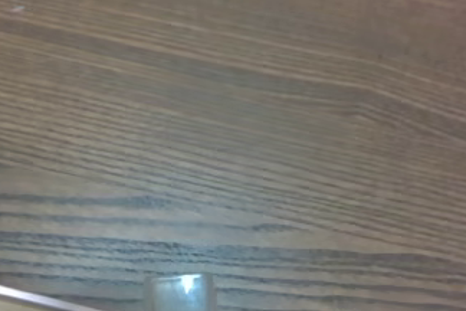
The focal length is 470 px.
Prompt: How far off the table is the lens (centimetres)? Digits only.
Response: 25.4

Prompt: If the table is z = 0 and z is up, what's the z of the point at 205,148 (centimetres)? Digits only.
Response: 0.0

